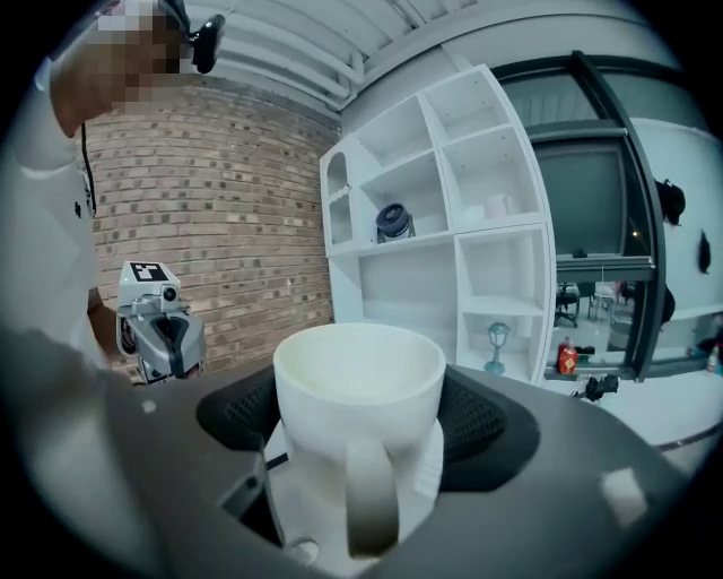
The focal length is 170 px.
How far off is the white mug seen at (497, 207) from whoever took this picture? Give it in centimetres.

46.3 cm

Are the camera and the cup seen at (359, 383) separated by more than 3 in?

yes

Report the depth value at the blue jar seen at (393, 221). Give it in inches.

29.1 in

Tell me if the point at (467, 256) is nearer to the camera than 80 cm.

yes

